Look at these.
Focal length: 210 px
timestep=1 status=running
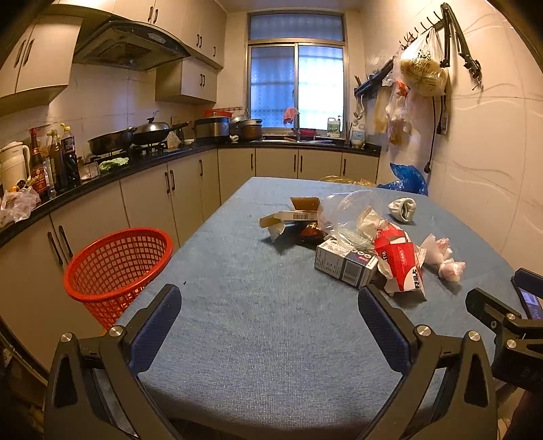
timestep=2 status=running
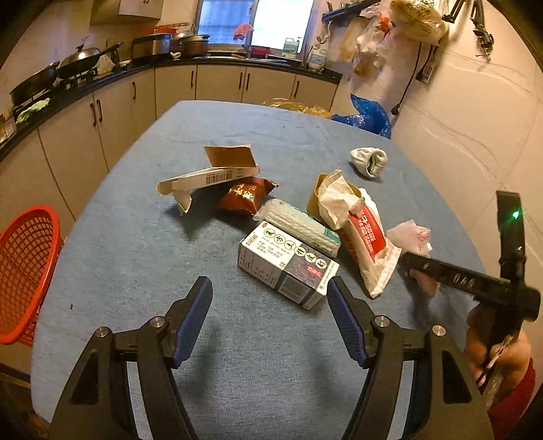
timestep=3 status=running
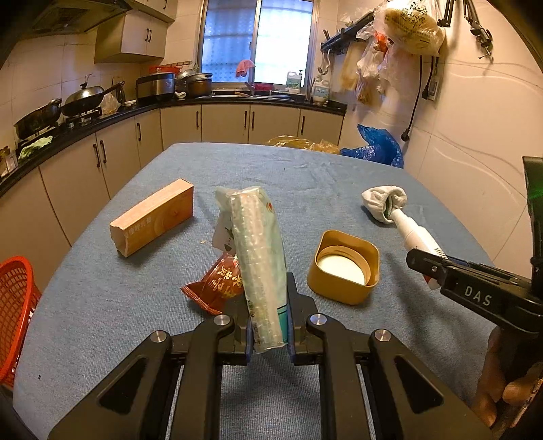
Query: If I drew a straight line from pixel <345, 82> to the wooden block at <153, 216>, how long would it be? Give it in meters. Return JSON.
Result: {"result_m": 1.451}
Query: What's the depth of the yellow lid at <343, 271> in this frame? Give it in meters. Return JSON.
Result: {"result_m": 0.202}
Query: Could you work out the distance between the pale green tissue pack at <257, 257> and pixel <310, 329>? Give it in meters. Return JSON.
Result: {"result_m": 0.037}
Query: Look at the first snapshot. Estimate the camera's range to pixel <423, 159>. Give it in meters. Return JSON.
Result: {"result_m": 0.841}
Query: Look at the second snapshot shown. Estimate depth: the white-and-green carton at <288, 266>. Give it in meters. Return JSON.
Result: {"result_m": 0.152}
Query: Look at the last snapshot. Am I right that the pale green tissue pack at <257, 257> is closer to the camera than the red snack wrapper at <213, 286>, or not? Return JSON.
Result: {"result": true}
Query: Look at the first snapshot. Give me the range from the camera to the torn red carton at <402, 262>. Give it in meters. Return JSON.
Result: {"result_m": 0.205}
